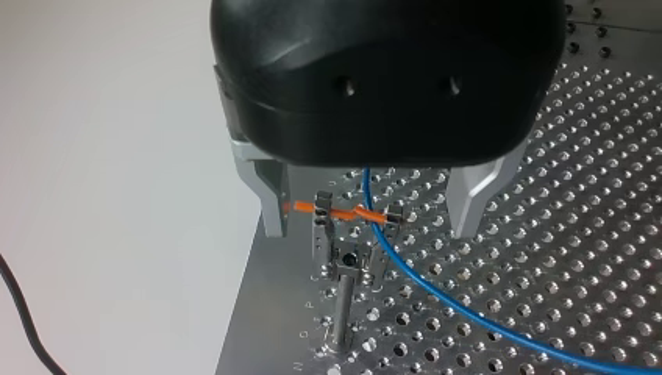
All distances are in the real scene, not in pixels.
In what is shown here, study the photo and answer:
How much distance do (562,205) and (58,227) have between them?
1.248ft

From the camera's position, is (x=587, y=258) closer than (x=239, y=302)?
No

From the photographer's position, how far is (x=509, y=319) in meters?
0.32

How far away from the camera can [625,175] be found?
388 mm

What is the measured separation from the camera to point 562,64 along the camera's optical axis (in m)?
0.45

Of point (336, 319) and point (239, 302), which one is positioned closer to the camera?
point (336, 319)

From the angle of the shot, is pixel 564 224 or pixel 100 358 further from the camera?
pixel 564 224

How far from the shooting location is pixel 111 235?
0.35 meters

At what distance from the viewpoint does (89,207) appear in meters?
0.36

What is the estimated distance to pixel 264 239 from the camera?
34.4cm

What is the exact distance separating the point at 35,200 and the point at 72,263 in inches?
2.67

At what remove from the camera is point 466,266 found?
0.34m

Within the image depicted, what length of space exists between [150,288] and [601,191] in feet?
1.14

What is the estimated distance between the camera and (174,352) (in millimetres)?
304

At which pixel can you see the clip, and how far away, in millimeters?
(322, 242), 188 millimeters

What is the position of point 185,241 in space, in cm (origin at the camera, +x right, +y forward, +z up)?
(-11.1, 34.7, -2.9)

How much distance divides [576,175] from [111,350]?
1.197 feet

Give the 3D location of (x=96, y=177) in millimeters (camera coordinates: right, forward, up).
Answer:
(-190, 377, 20)
